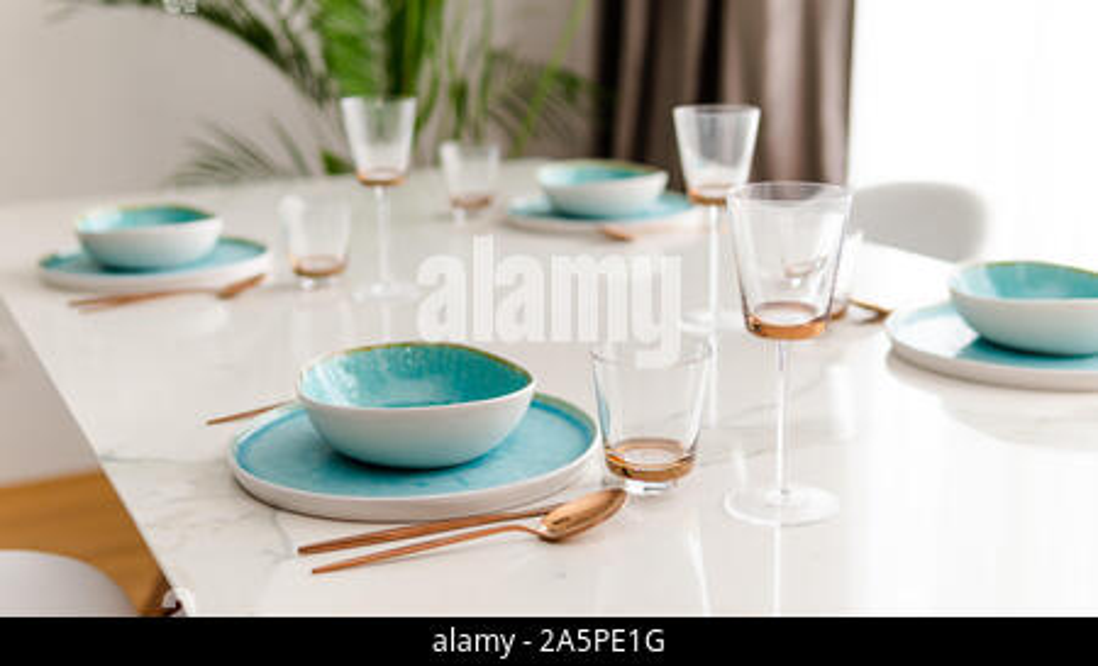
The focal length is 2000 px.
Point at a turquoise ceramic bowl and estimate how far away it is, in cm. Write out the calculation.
Location: (413, 403)
Edges: (298, 398), (528, 403)
Size in pixels = √((528 − 298)² + (403 − 398)²) = 230 px
True size ≈ 16.9 cm
Depth = focal length × true size ÷ size in pixels = 2000 × 16.9 ÷ 230 = 147.0 cm
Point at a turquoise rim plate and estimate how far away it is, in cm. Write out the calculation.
Location: (406, 491)
Edges: (240, 476), (591, 452)
Size in pixels = √((591 − 240)² + (476 − 452)²) = 352 px
True size ≈ 24.8 cm
Depth = focal length × true size ÷ size in pixels = 2000 × 24.8 ÷ 352 = 140.9 cm
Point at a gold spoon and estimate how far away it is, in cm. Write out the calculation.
Location: (545, 533)
Edges: (313, 572), (623, 503)
Size in pixels = √((623 − 313)² + (572 − 503)²) = 318 px
True size ≈ 21.2 cm
Depth = focal length × true size ÷ size in pixels = 2000 × 21.2 ÷ 318 = 133.3 cm
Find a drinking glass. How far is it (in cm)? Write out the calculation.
Location: (786, 311)
Edges: (779, 523), (789, 184)
Size in pixels = √((789 − 779)² + (523 − 184)²) = 339 px
True size ≈ 23.4 cm
Depth = focal length × true size ÷ size in pixels = 2000 × 23.4 ÷ 339 = 138.1 cm
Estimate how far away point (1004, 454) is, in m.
1.451
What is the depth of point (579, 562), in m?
1.290
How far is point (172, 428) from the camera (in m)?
1.554
